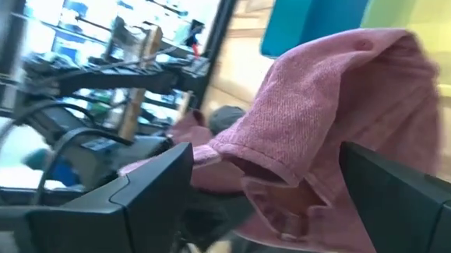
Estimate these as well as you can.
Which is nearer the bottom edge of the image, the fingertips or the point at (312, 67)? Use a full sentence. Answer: The fingertips are closer to the bottom edge than the point at (312, 67).
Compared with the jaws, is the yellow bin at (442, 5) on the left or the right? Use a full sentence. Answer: Measured against the claw, the yellow bin at (442, 5) lies right.
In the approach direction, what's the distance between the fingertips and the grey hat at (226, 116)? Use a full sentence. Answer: The fingertips would draw even with the grey hat at (226, 116) after a forward move of 36.3 cm.
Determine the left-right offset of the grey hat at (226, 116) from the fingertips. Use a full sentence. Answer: For the fingers to line up with the grey hat at (226, 116), the hand should shift 5.6 cm left.
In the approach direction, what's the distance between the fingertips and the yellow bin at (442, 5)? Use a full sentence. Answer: Only counting the approach direction, the yellow bin at (442, 5) is forward of the fingertip plane by 20.9 cm.
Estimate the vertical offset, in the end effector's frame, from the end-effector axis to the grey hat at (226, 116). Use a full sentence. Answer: The gripper's vertical error to the grey hat at (226, 116), expressed in its own frame, is 12.0 cm down.
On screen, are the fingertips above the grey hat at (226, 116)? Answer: No.
